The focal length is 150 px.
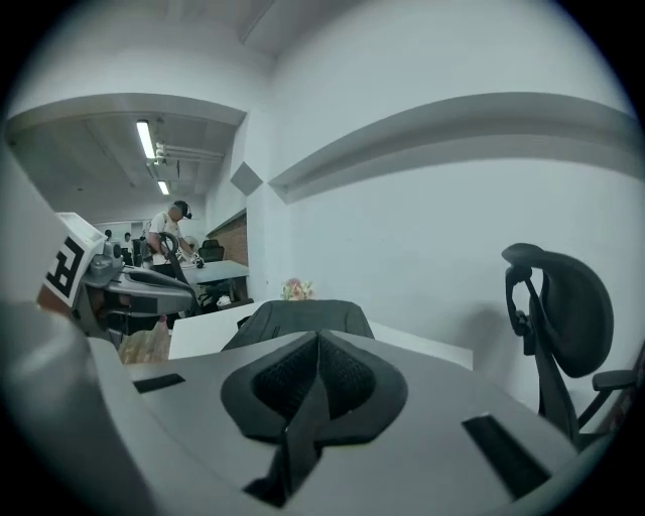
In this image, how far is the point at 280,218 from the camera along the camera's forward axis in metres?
1.097

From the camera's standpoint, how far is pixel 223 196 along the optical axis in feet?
7.609

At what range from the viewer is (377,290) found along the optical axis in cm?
67.0

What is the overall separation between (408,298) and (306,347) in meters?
0.611

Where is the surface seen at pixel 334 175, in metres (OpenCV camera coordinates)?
(0.064, -0.444, 0.787)

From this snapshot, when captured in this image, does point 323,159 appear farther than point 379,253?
Yes

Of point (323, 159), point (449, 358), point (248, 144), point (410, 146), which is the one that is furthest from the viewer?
point (248, 144)

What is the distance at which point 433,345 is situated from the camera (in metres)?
0.323

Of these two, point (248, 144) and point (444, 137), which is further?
point (248, 144)

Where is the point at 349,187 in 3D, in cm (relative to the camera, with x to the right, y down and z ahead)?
(13.5, -34.5, 73.0)

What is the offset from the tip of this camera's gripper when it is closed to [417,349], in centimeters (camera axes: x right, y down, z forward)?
(25.5, 19.2, 21.5)

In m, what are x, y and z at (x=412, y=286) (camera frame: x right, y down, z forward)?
(0.363, 0.126, 0.554)

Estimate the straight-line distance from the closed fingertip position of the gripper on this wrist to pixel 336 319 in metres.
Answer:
0.280

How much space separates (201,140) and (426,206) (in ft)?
12.198

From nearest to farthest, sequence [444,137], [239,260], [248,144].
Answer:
[444,137] < [248,144] < [239,260]

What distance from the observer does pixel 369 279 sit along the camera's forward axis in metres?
0.696

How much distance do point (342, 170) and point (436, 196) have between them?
0.487 m

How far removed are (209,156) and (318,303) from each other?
353.9cm

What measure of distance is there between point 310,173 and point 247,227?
75.6cm

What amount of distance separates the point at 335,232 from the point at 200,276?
1376mm

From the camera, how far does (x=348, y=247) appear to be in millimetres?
767

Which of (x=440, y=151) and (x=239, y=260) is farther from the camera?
(x=239, y=260)

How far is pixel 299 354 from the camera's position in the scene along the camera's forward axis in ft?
0.276

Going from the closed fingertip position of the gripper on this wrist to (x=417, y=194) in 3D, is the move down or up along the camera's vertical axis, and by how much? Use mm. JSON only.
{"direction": "up", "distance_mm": 292}

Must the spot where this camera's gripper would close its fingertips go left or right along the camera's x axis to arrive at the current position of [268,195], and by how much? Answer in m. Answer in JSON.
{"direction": "left", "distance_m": 0.388}

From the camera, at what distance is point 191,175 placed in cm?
325.7

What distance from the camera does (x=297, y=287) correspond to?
2.117 ft
